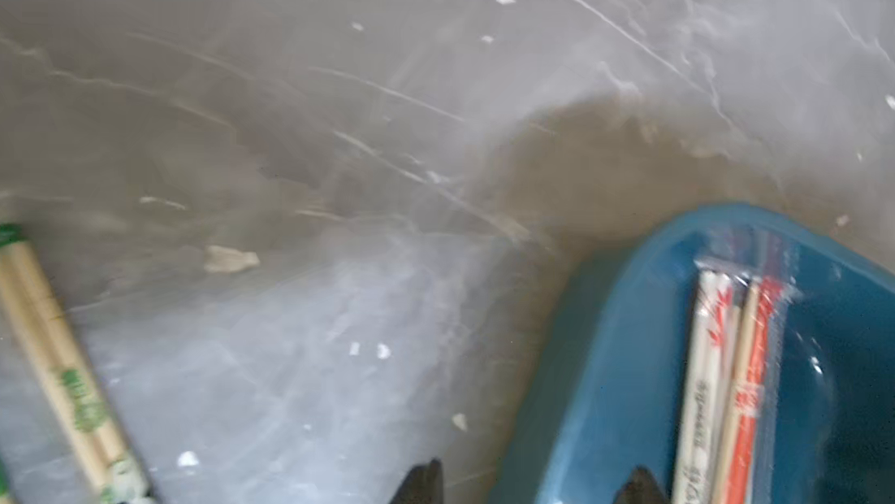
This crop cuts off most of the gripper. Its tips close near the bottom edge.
Prompt: How far forward, along the gripper's axis, is the dark teal plastic tray seen at <886, 421> from the tips of the jaws? Use a full sentence.
Response: In the pointing direction, the distance still to close between the jaws and the dark teal plastic tray seen at <886, 421> is 9.4 cm.

Prompt: In the left-right direction, how far is the dark teal plastic tray seen at <886, 421> from the fingers? Use a full sentence.
Response: Relative to the jaws, the side-to-side position of the dark teal plastic tray seen at <886, 421> is 14.9 cm right.

